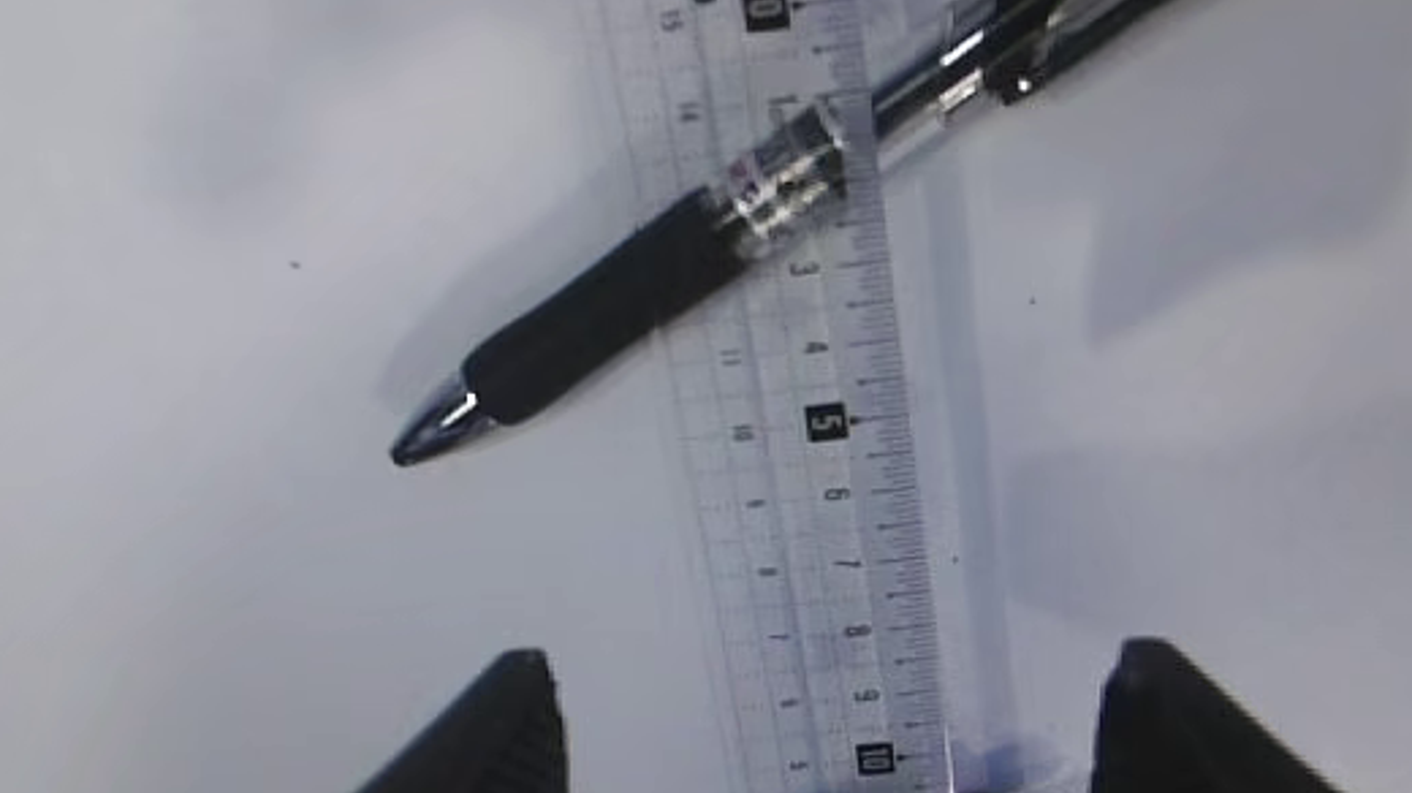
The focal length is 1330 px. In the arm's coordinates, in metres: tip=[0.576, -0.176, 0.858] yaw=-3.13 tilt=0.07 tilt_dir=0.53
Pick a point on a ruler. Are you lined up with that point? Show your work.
Ruler: at (788, 373)
Spot straight below the gripper: (838, 427)
Gap right in the image ≈ -0.006 m
Gap up in the image ≈ 0.007 m
Image right, in the arm's axes = (cos(yaw), sin(yaw)) = (cos(-3.13), sin(-3.13)) = (-1.000, -0.012)
Image up, in the arm's axes = (-sin(yaw), cos(yaw)) = (0.012, -1.000)
Move = gap right · image right + gap up · image up = -0.006 · (-1.000, -0.012) + 0.007 · (0.012, -1.000) = (0.006, -0.007) m
Goal = tip + move = (0.576, -0.176) + (0.006, -0.007) = (0.582, -0.183) m
Distance to move = √(0.006² + (-0.007)²) = 0.009 m
Lined up (within 0.02 m)? 0.009 < 0.02, so yes
